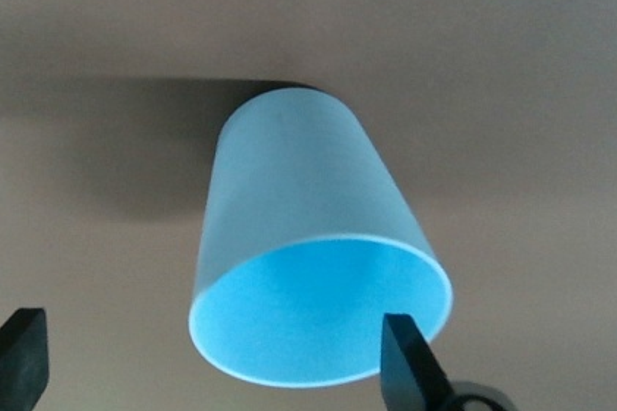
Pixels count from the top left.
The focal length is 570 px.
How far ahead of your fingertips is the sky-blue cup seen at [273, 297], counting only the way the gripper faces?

1.7 in

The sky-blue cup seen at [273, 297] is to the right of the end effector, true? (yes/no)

Yes

